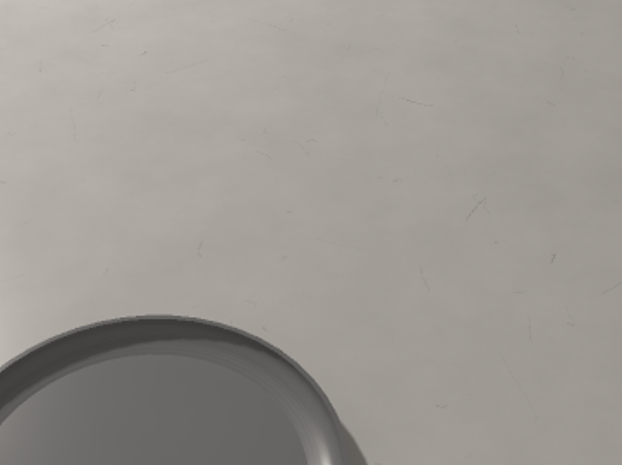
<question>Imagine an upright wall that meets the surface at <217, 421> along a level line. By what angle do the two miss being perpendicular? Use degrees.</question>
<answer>0</answer>
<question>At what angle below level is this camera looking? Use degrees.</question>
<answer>40</answer>
